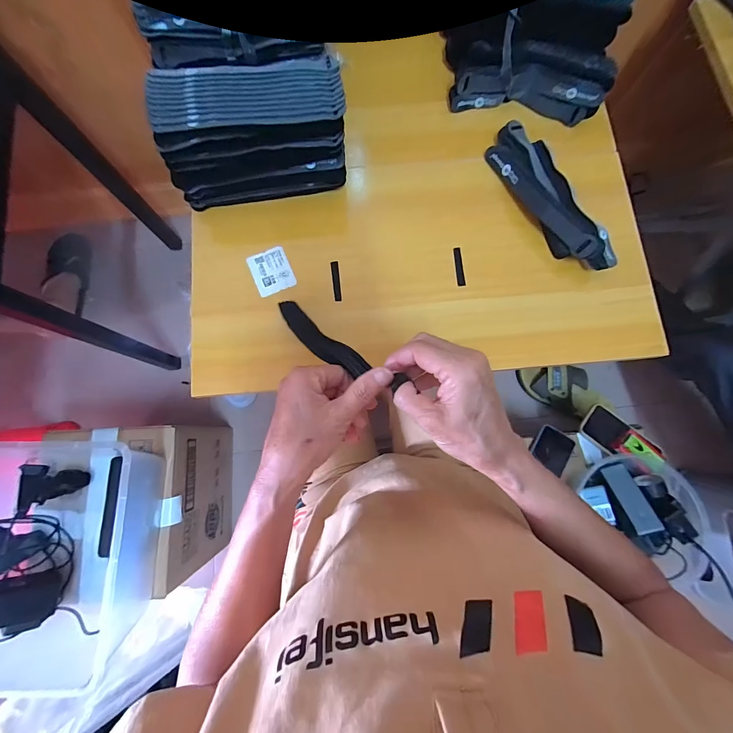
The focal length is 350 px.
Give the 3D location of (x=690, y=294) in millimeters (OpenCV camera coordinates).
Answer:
(956, -214, 1019)

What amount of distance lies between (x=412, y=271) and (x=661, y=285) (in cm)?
78.5

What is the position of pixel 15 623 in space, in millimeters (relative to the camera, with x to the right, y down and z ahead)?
(-498, 364, 489)

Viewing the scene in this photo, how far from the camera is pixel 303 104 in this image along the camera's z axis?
0.37m

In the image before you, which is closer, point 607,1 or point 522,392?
point 607,1

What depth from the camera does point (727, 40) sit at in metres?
0.54

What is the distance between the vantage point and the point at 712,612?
80.7 cm

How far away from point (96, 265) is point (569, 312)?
3.908 feet

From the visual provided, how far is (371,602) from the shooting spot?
0.21 metres

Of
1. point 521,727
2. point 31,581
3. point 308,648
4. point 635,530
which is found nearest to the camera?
point 521,727

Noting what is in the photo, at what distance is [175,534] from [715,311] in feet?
4.75

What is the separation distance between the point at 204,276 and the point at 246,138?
169 millimetres

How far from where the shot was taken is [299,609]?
23.1cm

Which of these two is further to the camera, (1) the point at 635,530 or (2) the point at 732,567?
(2) the point at 732,567

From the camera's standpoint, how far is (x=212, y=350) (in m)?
0.43

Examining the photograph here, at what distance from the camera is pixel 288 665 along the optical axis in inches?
7.52

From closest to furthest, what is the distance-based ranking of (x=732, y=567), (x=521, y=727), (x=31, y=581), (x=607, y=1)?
(x=521, y=727) < (x=607, y=1) < (x=31, y=581) < (x=732, y=567)

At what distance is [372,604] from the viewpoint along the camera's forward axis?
0.21 meters

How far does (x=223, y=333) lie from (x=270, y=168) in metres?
0.21

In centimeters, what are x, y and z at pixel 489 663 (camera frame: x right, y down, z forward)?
(6.0, 14.5, 16.8)

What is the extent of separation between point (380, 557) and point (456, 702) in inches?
4.06

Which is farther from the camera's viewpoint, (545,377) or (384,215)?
(545,377)

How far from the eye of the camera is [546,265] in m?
0.46
